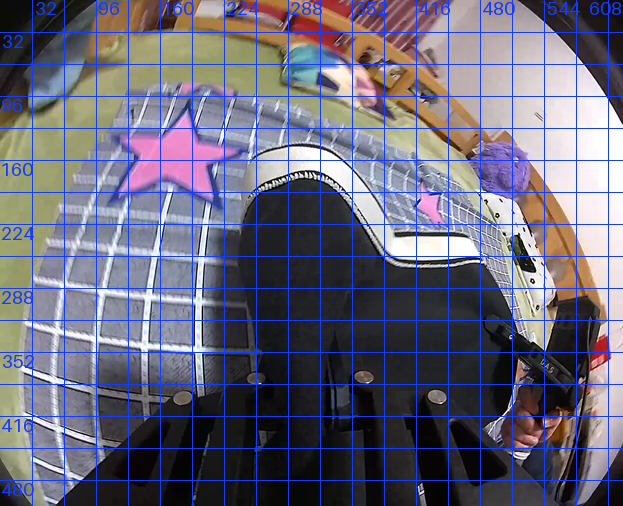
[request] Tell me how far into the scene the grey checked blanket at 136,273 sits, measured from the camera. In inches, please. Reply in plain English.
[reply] Looking through the camera, the grey checked blanket at 136,273 is about 6.4 in away.
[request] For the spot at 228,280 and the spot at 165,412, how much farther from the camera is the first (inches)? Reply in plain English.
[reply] Along the optical axis, the spot at 228,280 is offset behind the spot at 165,412 by 5.6 in.
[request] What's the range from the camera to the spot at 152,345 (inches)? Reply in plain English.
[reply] The distance from the camera to the spot at 152,345 is 5.7 in.
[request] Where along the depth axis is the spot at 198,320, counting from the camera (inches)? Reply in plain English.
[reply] From the lens, the spot at 198,320 is about 6.8 in away.
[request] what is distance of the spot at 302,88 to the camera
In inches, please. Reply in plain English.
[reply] The image puts the spot at 302,88 at a depth of 19.1 in.
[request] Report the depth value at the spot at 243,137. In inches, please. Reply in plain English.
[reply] The depth of the spot at 243,137 is 11.6 in.
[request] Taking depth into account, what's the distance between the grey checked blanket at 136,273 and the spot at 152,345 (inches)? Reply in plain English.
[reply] Taking depth into account, the grey checked blanket at 136,273 and the spot at 152,345 are 2.4 in apart.
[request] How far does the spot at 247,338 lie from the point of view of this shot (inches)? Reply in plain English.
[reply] The camera's distance to the spot at 247,338 comes out to 7.3 in.
